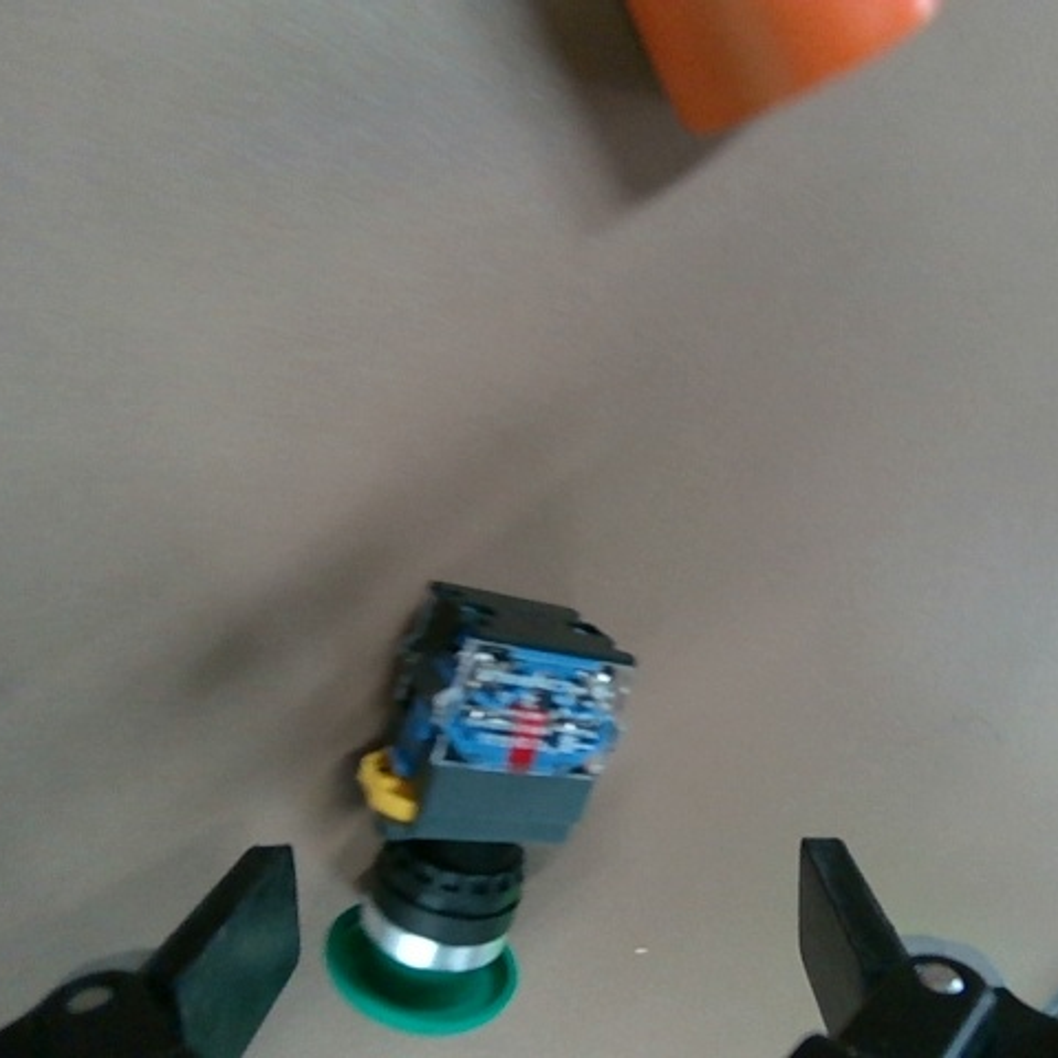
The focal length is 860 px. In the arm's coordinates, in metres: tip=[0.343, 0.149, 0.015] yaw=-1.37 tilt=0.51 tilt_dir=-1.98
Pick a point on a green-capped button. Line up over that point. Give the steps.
Green-capped button: pixel (490, 794)
Spot straight below the gripper: (543, 845)
Offset right in the image ≈ -0.011 m
Offset up in the image ≈ 0.021 m
Image right, in the arm's axes = (cos(yaw), sin(yaw)) = (cos(-1.37), sin(-1.37)) = (0.199, -0.980)
Image up, in the arm's axes = (-sin(yaw), cos(yaw)) = (0.980, 0.199)
Move = offset right * image right + offset up * image up = -0.011 * (0.199, -0.980) + 0.021 * (0.980, 0.199) = (0.018, 0.015) m
New position = tip + move = (0.343, 0.149) + (0.018, 0.015) = (0.361, 0.164) m
Length of the move = sqrt(0.018^2 + 0.015^2) = 0.023 m
Lined up before the move (within 0.02 m)? 0.023 >= 0.02, so no
